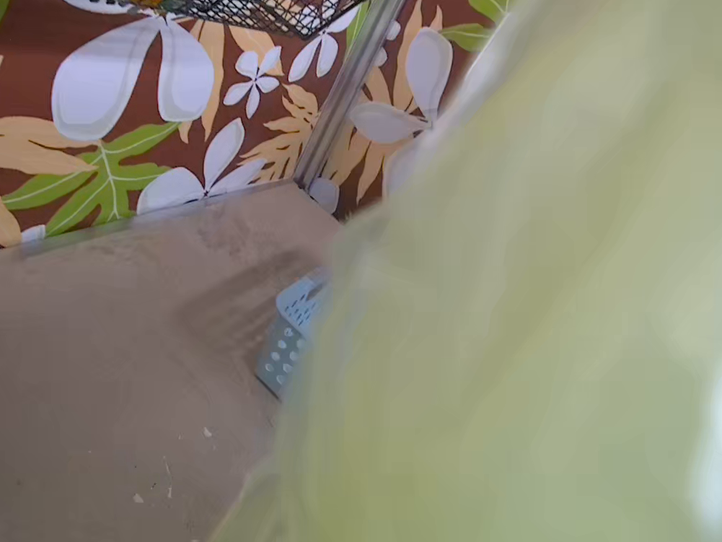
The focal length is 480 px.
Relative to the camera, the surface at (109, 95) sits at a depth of 43.9 cm.
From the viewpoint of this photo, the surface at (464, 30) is 68.3 cm away.
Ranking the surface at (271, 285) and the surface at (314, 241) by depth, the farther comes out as the surface at (314, 241).
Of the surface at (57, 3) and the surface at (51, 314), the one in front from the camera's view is the surface at (57, 3).
